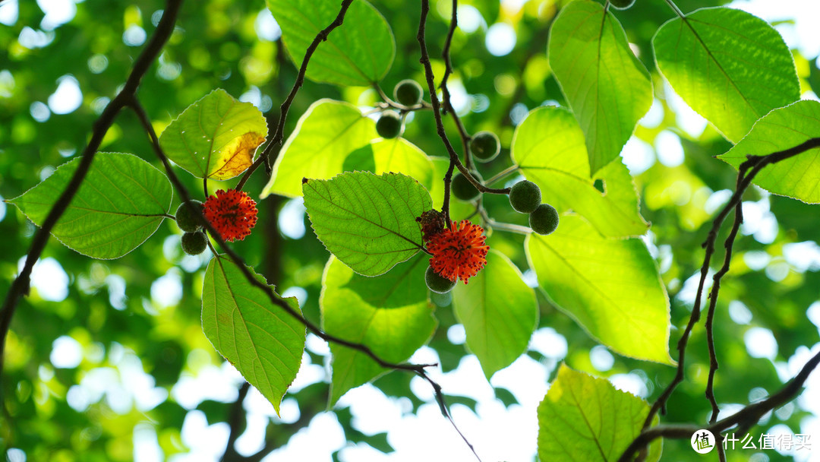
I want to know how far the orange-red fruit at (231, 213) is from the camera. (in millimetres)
381 millimeters.
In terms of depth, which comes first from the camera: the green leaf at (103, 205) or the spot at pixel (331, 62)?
The green leaf at (103, 205).
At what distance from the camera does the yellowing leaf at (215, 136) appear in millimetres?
363 millimeters.
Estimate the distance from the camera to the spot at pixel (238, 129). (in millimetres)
364 millimeters.
